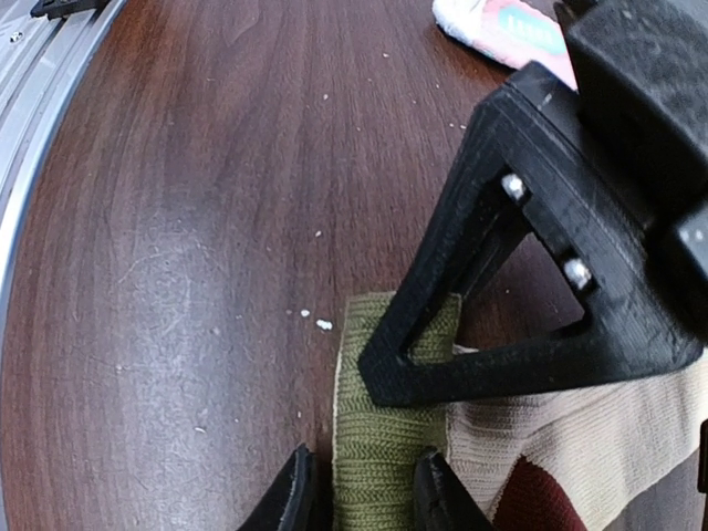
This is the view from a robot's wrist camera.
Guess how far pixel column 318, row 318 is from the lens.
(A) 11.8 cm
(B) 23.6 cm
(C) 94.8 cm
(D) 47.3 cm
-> A
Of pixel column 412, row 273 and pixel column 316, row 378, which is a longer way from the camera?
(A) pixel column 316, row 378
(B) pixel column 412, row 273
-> A
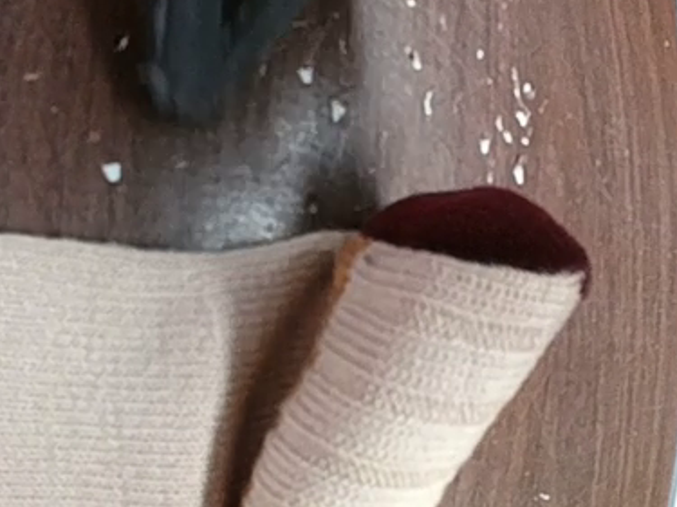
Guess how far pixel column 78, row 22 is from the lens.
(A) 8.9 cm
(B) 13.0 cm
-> A
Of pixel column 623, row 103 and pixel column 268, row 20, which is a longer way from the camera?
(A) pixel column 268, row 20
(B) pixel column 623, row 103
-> B
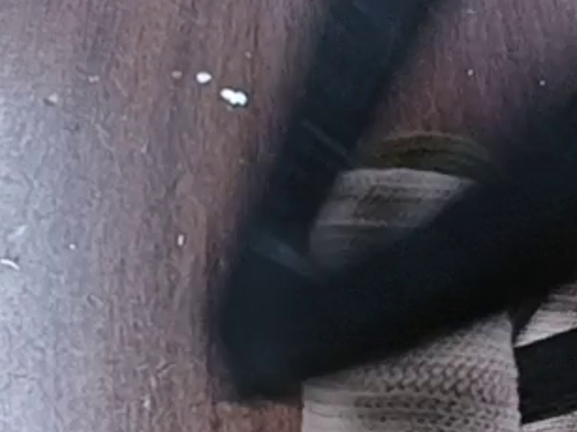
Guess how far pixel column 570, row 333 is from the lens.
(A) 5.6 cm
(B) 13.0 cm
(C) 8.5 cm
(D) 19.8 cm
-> C
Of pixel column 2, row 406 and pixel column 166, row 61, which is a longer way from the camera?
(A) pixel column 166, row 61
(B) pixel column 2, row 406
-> A
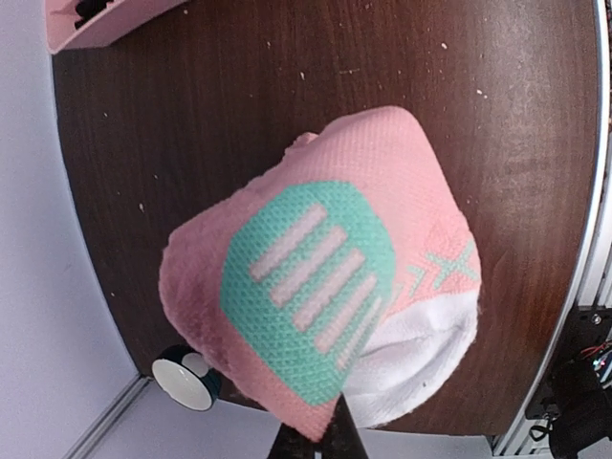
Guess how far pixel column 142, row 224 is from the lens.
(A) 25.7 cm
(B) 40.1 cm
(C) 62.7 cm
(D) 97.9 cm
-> B
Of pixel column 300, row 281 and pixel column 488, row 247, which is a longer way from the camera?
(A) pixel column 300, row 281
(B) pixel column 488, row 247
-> B
